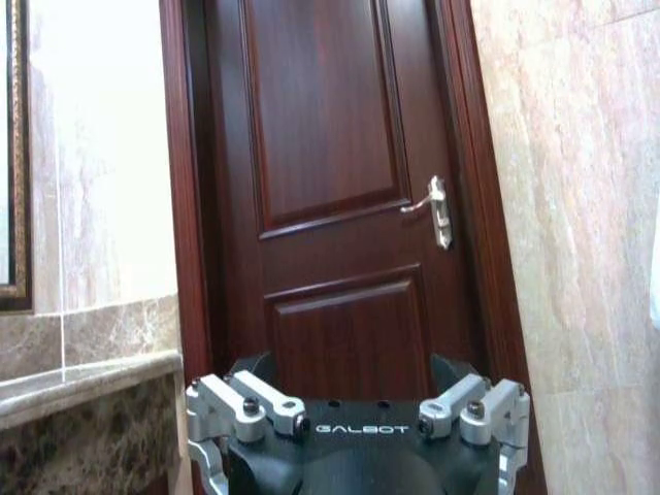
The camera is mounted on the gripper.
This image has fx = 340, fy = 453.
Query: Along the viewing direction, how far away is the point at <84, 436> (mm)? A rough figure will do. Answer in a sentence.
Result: Measured from the camera, the point at <84, 436> is 627 mm away.
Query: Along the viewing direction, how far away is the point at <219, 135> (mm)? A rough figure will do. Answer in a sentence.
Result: Measured from the camera, the point at <219, 135> is 1070 mm away.
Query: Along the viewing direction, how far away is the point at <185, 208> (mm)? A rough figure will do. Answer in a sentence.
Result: Measured from the camera, the point at <185, 208> is 940 mm away.
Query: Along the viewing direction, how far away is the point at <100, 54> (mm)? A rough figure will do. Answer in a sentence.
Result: Measured from the camera, the point at <100, 54> is 1069 mm away.
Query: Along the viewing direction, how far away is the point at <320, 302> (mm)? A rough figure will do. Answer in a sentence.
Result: Measured from the camera, the point at <320, 302> is 966 mm away.
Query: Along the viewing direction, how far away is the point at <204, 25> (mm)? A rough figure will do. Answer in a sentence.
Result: Measured from the camera, the point at <204, 25> is 1108 mm away.
